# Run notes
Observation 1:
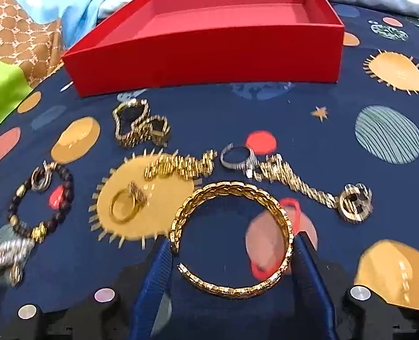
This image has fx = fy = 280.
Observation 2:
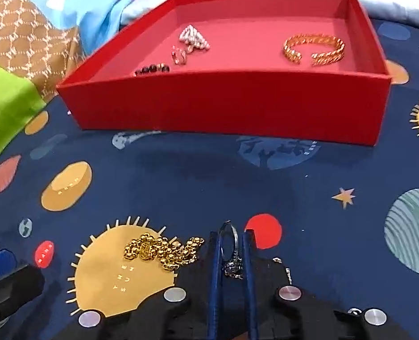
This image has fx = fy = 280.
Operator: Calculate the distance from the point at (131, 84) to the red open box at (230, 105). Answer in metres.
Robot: From the point at (131, 84) to the red open box at (230, 105) it is 0.067m.
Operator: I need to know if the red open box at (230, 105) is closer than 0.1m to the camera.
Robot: No
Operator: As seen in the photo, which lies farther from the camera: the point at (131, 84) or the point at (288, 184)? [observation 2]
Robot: Of the point at (131, 84) and the point at (288, 184), the more distant from the viewpoint is the point at (131, 84).
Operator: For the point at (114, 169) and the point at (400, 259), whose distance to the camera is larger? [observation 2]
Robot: Between the point at (400, 259) and the point at (114, 169), the one that lies farther from the camera is the point at (114, 169).
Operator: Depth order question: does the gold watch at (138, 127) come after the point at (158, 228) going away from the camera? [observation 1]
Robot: Yes
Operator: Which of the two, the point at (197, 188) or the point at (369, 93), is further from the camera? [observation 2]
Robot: Seen from the camera, of the point at (197, 188) and the point at (369, 93) the further one is the point at (197, 188).
